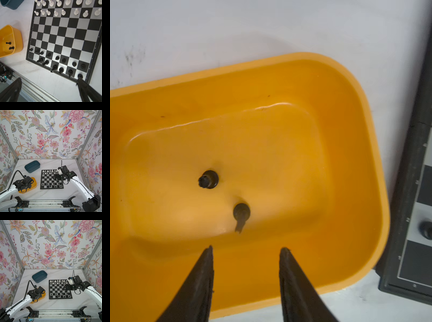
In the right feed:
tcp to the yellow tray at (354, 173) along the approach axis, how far 68mm
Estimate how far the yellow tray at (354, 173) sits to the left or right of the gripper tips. right by 92mm
